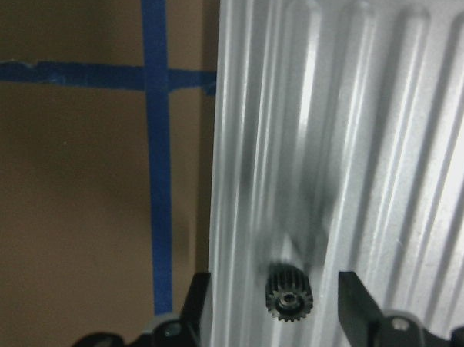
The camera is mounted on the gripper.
Up/down to aim the gripper at the ribbed metal tray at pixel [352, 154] (camera frame):
up
finger-to-gear gap (centimeters):
0.7
the ribbed metal tray lateral side relative to the gripper:
right
depth reading for the ribbed metal tray (centimeters):
14.8
